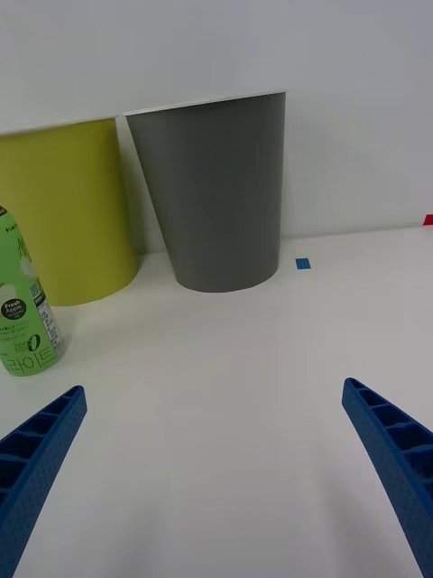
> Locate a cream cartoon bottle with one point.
This image doesn't seem to have a cream cartoon bottle in it.
> Work out whether the green bottle or the spot at [270, 498] is the more distant one. Answer in a sentence.
Out of the green bottle and the spot at [270, 498], the one further from the camera is the green bottle.
> If I'm looking through this camera, how far away is the spot at [353, 318]? Use a full sentence.
The distance between the camera and the spot at [353, 318] comes out to 38.7 cm.
> How distant is the spot at [91, 336] from the spot at [62, 514]? Answer in a sentence.
Measured in 3D, the distance from the spot at [62, 514] to the spot at [91, 336] is 21.5 cm.
